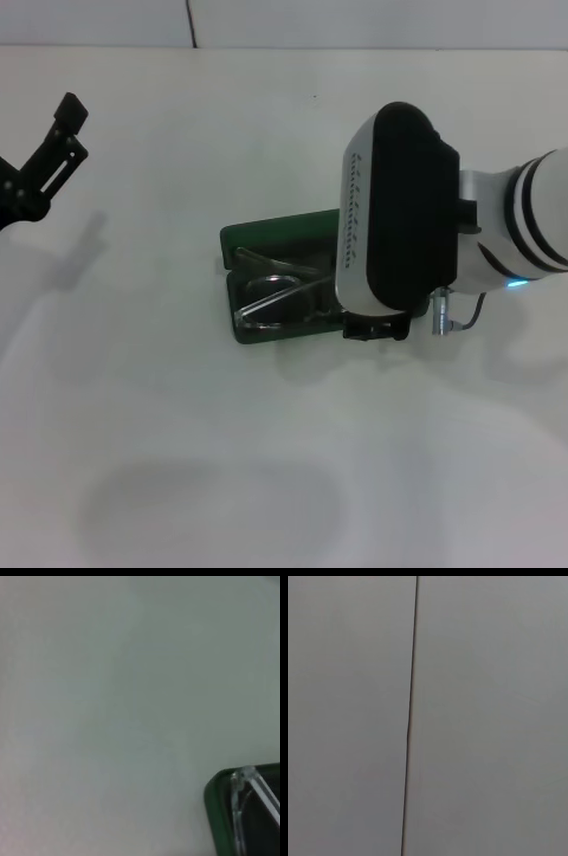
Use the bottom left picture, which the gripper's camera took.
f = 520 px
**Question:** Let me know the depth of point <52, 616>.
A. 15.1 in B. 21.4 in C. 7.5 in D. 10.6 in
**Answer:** D. 10.6 in

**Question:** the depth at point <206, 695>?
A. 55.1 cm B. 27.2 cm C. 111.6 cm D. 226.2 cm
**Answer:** B. 27.2 cm

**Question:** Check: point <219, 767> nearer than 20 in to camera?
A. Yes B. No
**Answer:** A. Yes

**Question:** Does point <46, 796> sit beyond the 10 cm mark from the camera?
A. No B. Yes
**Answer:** B. Yes

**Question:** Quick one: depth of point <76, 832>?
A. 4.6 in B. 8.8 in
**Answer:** B. 8.8 in

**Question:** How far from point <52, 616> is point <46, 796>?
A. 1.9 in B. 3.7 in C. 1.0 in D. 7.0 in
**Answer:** B. 3.7 in

